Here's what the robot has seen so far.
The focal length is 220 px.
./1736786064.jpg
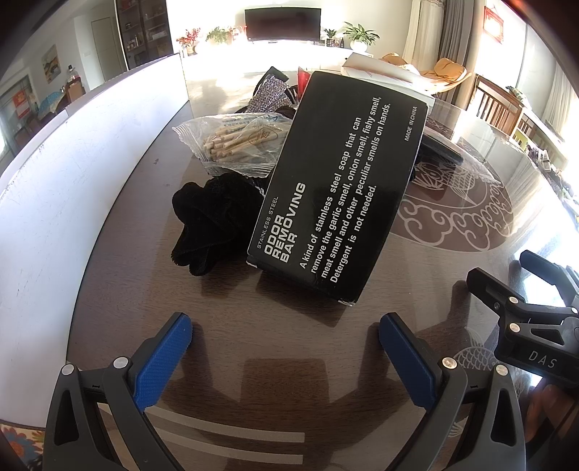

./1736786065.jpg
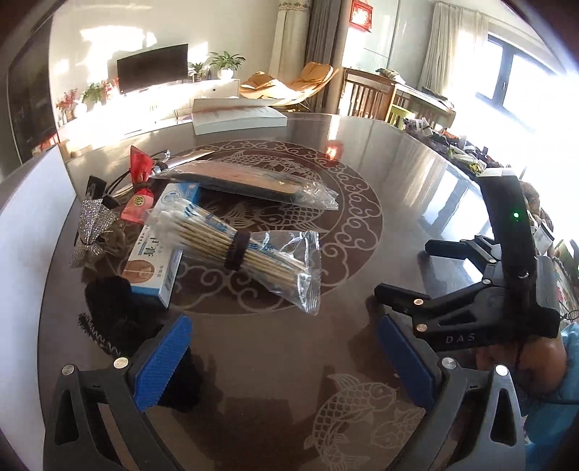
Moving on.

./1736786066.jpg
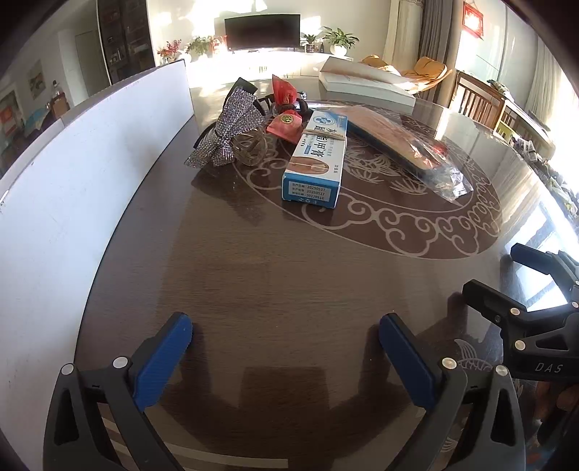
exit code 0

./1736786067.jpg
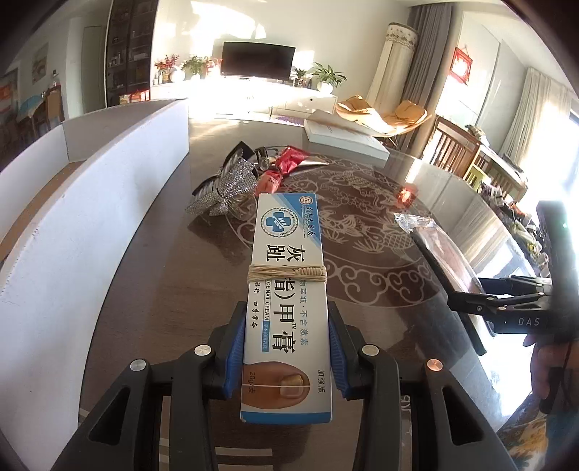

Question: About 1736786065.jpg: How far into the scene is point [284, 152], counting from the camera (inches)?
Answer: 13.4 inches

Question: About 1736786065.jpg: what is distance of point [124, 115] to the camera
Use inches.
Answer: 67.1 inches

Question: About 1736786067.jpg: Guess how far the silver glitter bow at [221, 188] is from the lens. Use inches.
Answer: 8.1 inches

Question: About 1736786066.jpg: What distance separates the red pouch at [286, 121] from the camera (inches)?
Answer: 8.3 inches

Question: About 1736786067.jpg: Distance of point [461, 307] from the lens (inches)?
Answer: 5.1 inches

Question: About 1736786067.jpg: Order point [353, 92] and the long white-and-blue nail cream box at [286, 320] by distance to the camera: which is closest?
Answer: the long white-and-blue nail cream box at [286, 320]

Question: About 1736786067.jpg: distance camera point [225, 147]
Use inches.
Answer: 14.8 inches

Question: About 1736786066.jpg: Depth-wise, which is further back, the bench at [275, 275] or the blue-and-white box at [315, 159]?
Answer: the blue-and-white box

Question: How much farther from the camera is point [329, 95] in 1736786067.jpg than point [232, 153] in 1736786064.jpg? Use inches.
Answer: 84.8 inches

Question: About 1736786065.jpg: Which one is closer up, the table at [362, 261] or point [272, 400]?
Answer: point [272, 400]

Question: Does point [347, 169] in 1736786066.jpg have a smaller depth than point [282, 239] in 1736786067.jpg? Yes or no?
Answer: no

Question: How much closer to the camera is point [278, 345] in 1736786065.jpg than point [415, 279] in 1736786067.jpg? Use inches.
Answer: 3.6 inches

